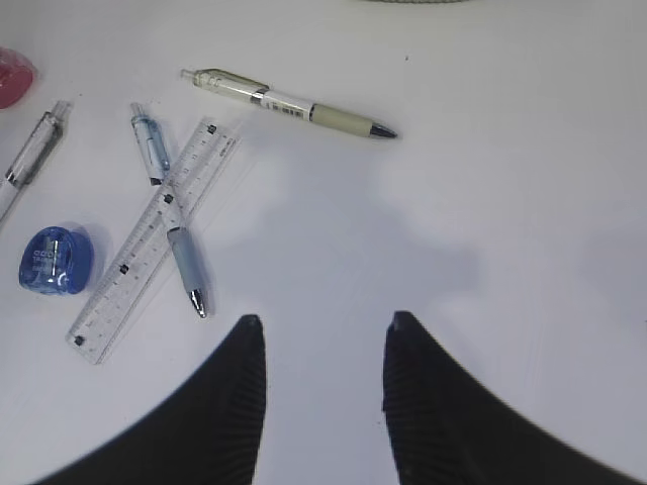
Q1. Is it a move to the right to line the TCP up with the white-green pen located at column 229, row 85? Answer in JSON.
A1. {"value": false}

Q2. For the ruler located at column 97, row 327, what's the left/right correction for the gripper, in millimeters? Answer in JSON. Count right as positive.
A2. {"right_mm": -130}

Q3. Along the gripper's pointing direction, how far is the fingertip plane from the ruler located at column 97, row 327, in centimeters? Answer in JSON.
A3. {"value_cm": 15.0}

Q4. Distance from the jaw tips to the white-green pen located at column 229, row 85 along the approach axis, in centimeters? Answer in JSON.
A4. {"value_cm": 22.9}

